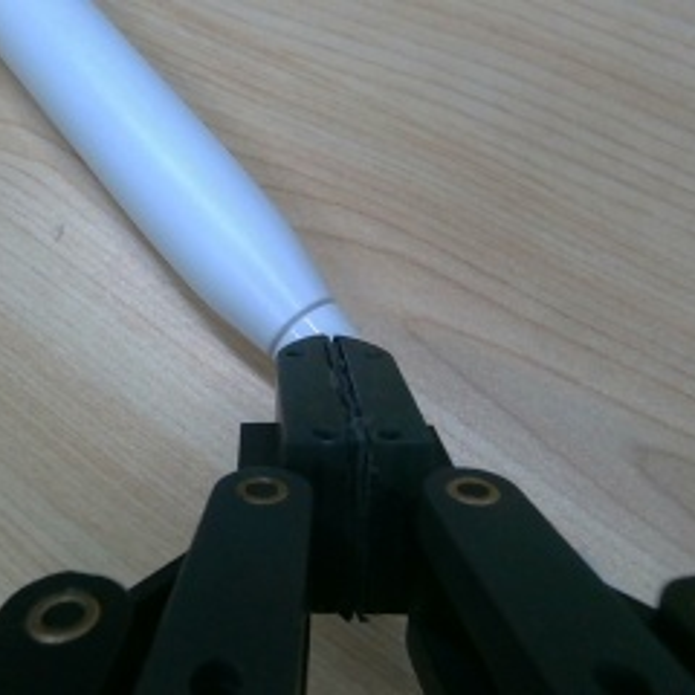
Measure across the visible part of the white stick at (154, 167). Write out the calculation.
True span ~ 2.4 cm
Endpoints: (117, 199), (203, 126)
Span in the image = sqrt((203 - 117)**2 + (199 - 126)**2) = 113 px
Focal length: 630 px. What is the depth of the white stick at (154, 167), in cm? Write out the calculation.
Depth = focal length * true span / span in the image = 630 * 2.4 / 113 = 13.4 cm
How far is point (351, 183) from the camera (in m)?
0.143
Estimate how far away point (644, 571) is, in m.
0.112
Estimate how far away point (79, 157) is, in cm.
15.2
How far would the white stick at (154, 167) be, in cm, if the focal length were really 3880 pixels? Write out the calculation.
Depth = focal length * true span / span in the image = 3880 * 2.4 / 113 = 82.4 cm
